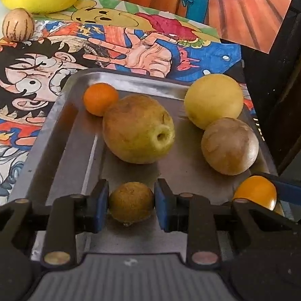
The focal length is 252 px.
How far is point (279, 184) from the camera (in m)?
0.160
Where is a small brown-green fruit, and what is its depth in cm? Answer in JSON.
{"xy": [131, 201], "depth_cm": 13.0}
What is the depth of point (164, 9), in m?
0.777
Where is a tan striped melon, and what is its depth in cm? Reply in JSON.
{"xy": [18, 25], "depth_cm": 31.1}
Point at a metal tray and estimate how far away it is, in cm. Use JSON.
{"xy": [75, 126], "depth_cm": 21.9}
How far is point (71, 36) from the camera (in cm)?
35.5
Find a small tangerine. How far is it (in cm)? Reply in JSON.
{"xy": [99, 98], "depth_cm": 22.7}
